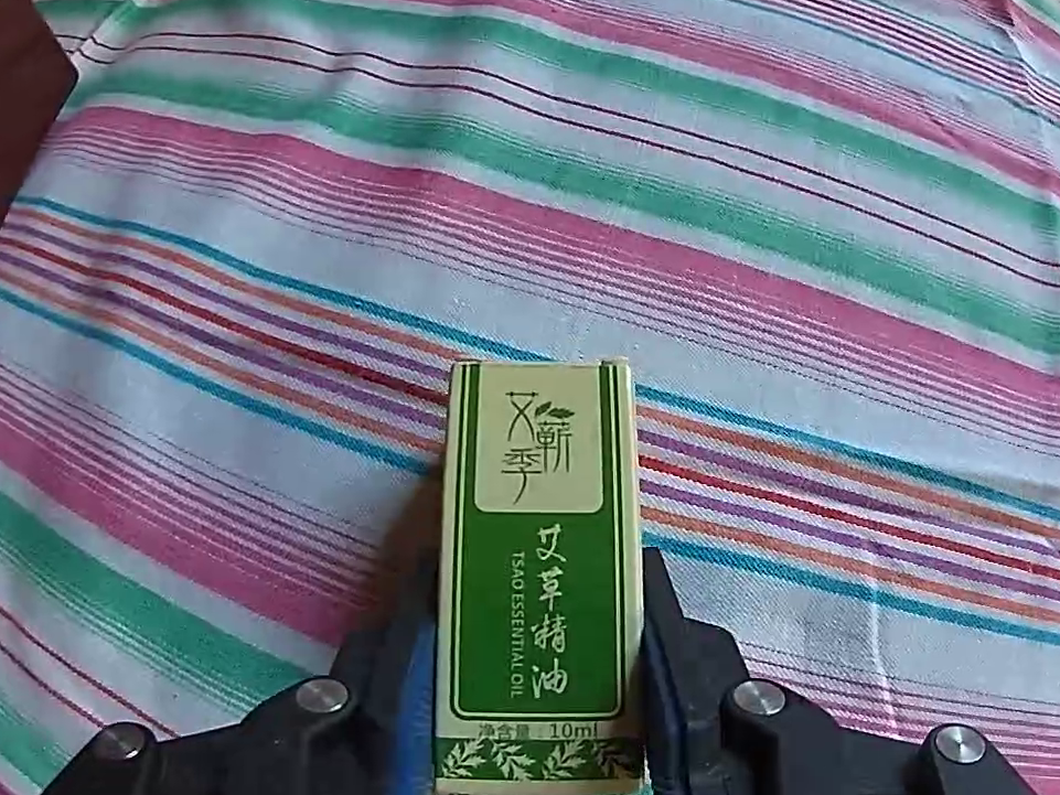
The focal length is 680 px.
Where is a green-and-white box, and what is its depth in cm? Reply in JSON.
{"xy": [537, 618], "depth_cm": 9.6}
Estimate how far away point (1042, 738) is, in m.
0.108
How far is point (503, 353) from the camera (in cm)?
14.6
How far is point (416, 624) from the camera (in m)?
0.093
